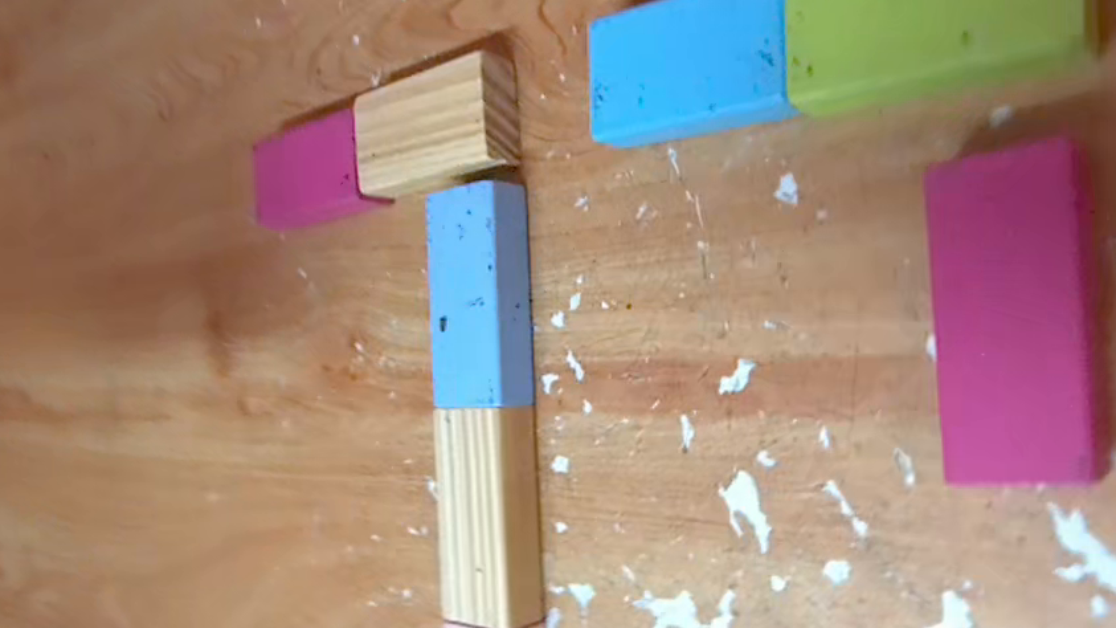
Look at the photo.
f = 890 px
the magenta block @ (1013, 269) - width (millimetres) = 29
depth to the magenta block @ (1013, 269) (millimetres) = 170
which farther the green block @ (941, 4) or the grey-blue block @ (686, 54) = grey-blue block
